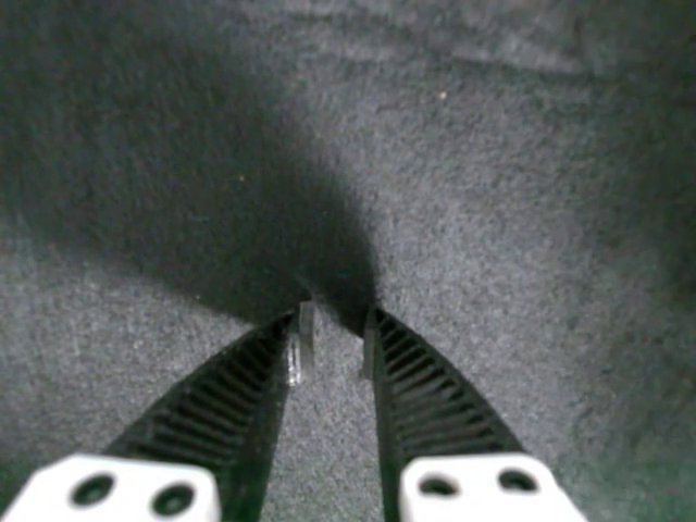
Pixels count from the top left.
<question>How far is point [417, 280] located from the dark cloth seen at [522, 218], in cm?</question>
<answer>2.8 cm</answer>
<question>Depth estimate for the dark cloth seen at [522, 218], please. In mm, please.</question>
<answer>115 mm</answer>
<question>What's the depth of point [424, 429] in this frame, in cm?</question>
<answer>9.0 cm</answer>
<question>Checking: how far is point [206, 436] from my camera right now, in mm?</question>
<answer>85 mm</answer>
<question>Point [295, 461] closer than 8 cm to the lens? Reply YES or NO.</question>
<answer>NO</answer>
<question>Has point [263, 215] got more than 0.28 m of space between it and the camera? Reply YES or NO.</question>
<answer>NO</answer>
